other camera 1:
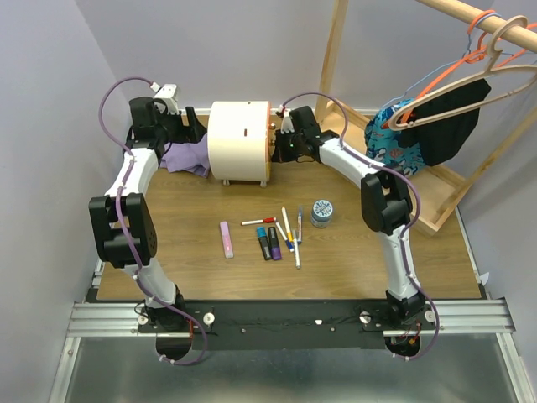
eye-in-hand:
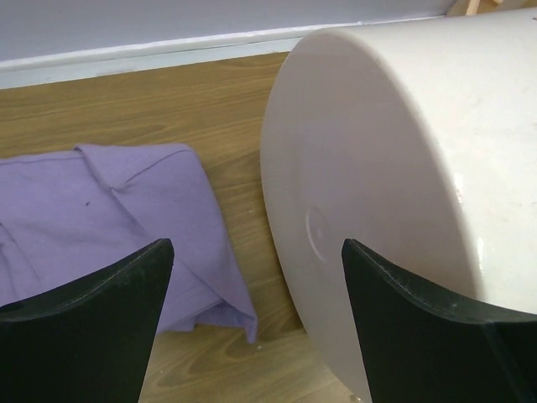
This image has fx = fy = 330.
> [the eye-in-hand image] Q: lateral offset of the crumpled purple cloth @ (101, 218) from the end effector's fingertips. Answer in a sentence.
Laterally, the crumpled purple cloth @ (101, 218) lies away from the gripper tips by 0.137 m to the left.
